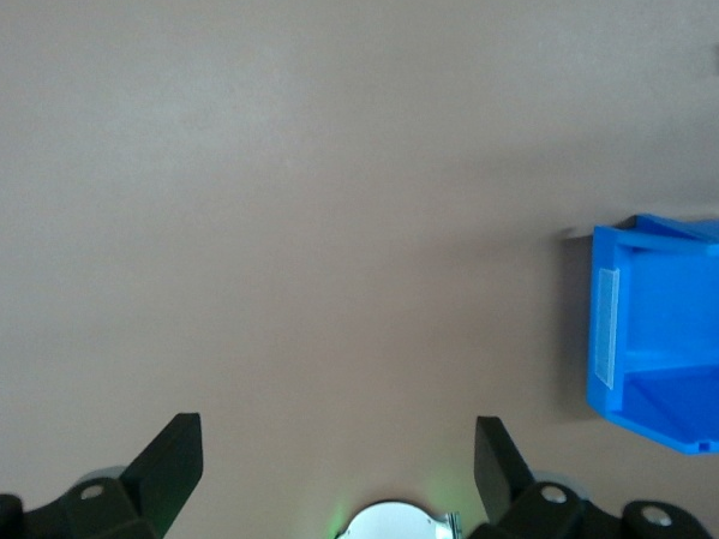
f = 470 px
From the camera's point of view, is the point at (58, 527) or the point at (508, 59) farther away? the point at (508, 59)
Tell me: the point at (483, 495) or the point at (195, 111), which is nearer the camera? the point at (483, 495)
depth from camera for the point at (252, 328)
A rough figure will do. about 637 mm
